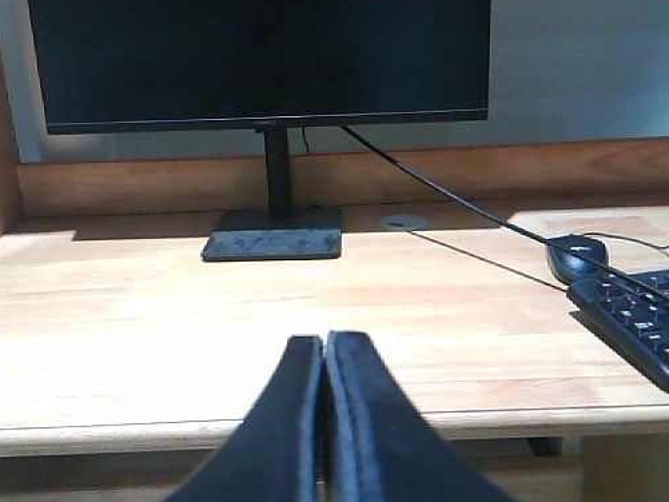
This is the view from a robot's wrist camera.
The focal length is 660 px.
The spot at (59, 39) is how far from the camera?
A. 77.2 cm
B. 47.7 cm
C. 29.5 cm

A. 77.2 cm

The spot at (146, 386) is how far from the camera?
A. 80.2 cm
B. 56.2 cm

B. 56.2 cm

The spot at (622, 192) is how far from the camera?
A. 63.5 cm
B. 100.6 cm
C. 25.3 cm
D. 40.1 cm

B. 100.6 cm

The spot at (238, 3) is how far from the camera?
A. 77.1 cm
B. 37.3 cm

A. 77.1 cm

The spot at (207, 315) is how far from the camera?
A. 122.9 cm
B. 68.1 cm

B. 68.1 cm

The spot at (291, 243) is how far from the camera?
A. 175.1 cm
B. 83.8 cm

B. 83.8 cm

